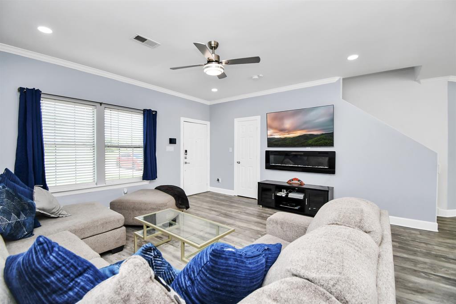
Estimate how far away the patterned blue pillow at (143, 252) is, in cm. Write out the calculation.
Edge pixels: (99, 268), (174, 278)
Physical size ~ 34.1 cm
Size in pixels = sqrt((174 - 99)**2 + (278 - 268)**2) = 76 px
Focal length ~ 210 px
Depth = focal length * physical size / size in pixels = 210 * 34.1 / 76 = 94.2 cm
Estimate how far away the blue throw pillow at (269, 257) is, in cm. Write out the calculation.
Edge pixels: (244, 246), (266, 275)
Physical size ~ 17.4 cm
Size in pixels = sqrt((266 - 244)**2 + (275 - 246)**2) = 36 px
Depth = focal length * physical size / size in pixels = 210 * 17.4 / 36 = 101.5 cm
